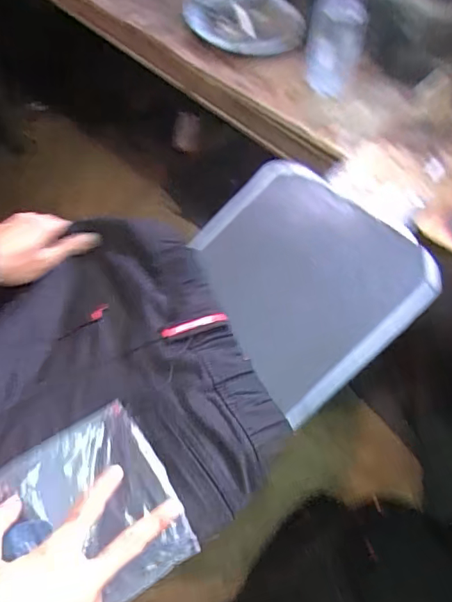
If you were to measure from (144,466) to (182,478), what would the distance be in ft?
0.112

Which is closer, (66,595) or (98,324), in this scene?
(66,595)

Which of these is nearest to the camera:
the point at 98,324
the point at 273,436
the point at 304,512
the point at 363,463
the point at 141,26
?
the point at 273,436

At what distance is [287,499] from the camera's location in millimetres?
1201

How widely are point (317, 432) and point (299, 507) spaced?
181mm

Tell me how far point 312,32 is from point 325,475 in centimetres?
94.8

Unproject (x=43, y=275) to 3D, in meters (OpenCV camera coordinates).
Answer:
(-0.202, -0.028, 0.555)

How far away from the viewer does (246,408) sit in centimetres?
45.5

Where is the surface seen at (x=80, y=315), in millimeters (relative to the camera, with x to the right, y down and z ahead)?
(-152, 15, 526)

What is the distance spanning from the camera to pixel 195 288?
529 millimetres

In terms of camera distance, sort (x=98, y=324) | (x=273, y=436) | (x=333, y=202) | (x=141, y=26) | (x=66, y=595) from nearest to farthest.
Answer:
(x=66, y=595)
(x=273, y=436)
(x=98, y=324)
(x=333, y=202)
(x=141, y=26)

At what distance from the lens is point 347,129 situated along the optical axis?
2.459 feet

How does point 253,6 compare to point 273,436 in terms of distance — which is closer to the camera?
point 273,436

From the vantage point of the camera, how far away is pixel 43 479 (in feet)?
1.415

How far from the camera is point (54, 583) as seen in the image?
0.312 m

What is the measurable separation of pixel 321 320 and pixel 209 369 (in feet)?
0.474

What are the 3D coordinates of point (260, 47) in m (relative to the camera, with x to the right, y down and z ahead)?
(0.056, -0.415, 0.803)

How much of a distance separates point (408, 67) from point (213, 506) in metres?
0.706

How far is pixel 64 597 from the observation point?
31.2 cm

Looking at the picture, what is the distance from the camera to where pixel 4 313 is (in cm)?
53.0

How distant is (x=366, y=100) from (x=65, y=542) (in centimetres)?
71.4

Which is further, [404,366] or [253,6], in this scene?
[404,366]

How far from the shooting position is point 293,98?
30.93 inches
